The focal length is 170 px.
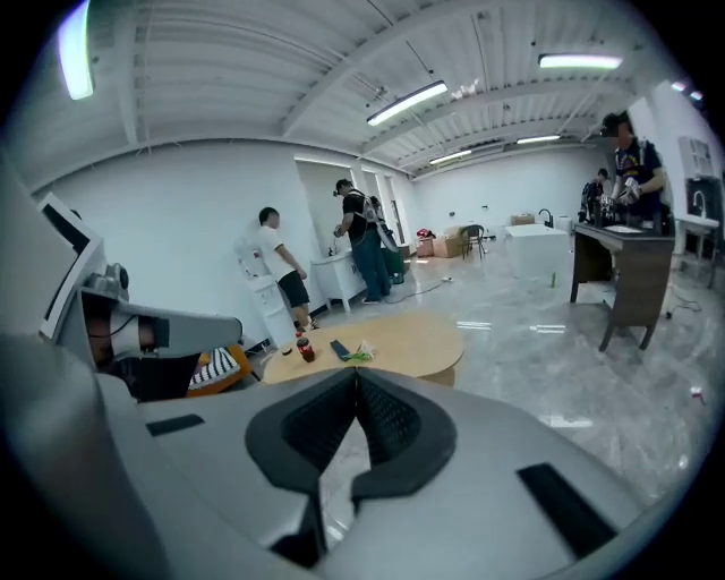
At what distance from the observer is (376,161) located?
3.67 meters

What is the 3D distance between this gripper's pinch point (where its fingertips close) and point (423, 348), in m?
0.67

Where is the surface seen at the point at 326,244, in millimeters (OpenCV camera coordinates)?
(-585, -714, 2867)

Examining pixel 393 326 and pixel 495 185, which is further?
pixel 495 185

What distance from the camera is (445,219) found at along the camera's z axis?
507.5 cm

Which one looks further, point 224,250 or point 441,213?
point 441,213

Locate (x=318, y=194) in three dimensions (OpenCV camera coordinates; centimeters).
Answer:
(-73.7, -160.5, 275.9)

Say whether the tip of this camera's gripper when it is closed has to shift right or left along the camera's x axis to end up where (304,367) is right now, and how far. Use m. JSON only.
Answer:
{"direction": "left", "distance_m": 0.265}

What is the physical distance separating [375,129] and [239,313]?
3789 millimetres

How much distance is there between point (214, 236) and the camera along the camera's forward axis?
5.129 feet

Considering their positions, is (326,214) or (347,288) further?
(326,214)

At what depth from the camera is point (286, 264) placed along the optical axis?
5.772 feet

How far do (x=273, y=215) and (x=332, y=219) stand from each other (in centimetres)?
131.9

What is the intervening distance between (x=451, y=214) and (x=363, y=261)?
4.37 metres

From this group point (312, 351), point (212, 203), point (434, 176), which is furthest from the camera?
point (434, 176)

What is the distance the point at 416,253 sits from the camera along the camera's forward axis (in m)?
4.93

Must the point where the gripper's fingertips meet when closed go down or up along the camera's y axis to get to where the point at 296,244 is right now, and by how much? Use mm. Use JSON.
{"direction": "up", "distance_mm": 653}

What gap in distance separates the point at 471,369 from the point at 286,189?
2949mm

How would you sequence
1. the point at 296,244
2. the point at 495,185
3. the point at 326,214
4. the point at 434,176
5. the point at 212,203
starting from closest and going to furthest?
the point at 212,203, the point at 296,244, the point at 326,214, the point at 495,185, the point at 434,176

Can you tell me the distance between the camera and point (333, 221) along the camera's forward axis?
300.6 cm

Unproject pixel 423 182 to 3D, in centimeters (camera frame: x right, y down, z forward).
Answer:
(207.2, -342.5, 503.6)

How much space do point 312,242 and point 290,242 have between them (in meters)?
0.36

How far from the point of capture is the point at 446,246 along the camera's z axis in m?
3.79

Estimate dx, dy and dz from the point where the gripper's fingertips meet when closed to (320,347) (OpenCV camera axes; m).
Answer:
(-0.218, 0.286, 0.792)

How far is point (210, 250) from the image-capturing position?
1.54 m

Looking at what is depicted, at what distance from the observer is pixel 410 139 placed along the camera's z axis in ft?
10.45

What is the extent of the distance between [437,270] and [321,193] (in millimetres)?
2617
